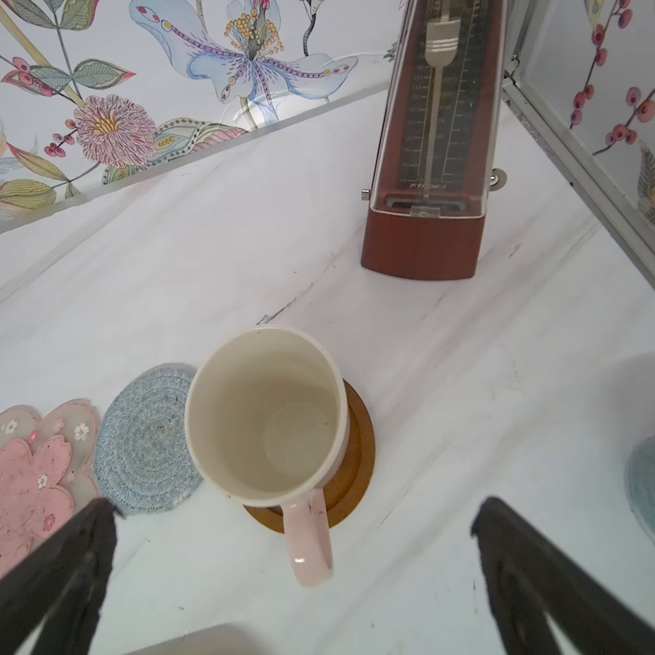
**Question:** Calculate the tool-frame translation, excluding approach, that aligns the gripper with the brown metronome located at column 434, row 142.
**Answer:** Move the gripper 9.1 centimetres right and 7.2 centimetres up.

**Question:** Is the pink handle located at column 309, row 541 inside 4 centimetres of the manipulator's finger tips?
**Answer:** No

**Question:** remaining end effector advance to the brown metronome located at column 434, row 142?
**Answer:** Around 18.2 centimetres forward.

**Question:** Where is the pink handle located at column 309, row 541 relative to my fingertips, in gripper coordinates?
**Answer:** In the gripper frame, the offset from the fingertips to the pink handle located at column 309, row 541 is 1.0 centimetres right, 7.3 centimetres down and 4.1 centimetres forward.

